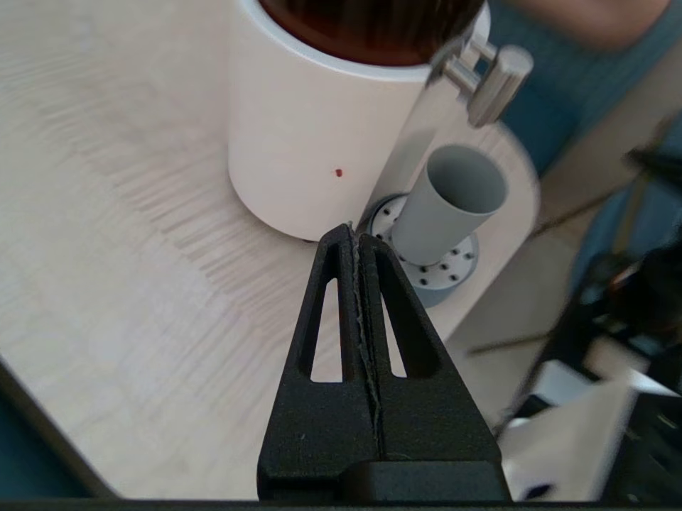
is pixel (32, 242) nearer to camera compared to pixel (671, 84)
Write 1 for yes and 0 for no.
1
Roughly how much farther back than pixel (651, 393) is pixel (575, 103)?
About 932 millimeters.
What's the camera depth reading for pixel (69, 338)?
Close to 416 millimeters.
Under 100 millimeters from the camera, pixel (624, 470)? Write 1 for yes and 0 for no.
0
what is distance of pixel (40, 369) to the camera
Approximately 397 millimeters.
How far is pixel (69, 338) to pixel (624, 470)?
Approximately 447 millimeters.
